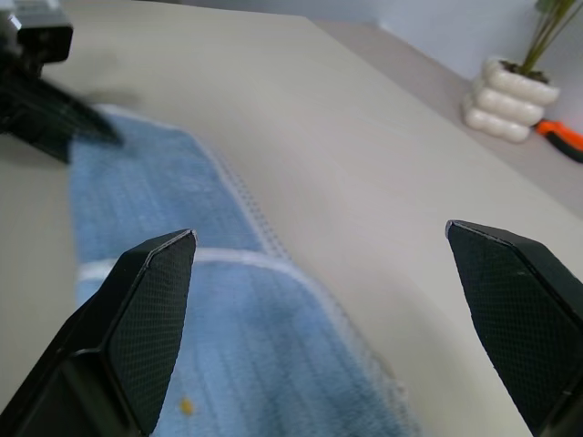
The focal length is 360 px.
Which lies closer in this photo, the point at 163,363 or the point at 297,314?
the point at 163,363

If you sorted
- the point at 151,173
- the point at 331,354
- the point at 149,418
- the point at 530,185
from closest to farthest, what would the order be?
the point at 149,418
the point at 331,354
the point at 151,173
the point at 530,185

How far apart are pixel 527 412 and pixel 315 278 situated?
0.164 metres

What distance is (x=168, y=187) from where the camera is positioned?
252 millimetres

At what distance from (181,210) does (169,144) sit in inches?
2.92

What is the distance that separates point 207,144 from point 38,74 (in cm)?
12.5

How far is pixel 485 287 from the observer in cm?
8.3

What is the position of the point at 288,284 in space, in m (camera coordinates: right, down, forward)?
(0.001, 0.039, 0.211)

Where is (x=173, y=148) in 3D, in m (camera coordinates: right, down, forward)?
(-0.089, -0.054, 0.282)

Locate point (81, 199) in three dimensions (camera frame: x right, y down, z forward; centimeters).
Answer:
(-12.8, -1.1, 22.4)

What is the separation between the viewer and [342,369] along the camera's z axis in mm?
181

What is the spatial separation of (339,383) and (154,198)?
0.530 ft

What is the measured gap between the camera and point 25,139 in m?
0.236

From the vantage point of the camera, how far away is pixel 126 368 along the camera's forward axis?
2.38 inches

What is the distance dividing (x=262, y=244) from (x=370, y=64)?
18.33 inches

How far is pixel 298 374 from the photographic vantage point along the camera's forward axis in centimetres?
17.5

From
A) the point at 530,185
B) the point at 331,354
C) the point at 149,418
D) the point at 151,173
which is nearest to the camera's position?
the point at 149,418

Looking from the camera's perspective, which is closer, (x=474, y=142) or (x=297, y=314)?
(x=297, y=314)

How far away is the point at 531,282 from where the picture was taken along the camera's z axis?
6.7cm

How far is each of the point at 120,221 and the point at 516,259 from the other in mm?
209

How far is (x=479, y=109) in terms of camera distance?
0.479 meters

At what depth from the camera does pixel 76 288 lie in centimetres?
19.2

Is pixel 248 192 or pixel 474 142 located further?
pixel 474 142
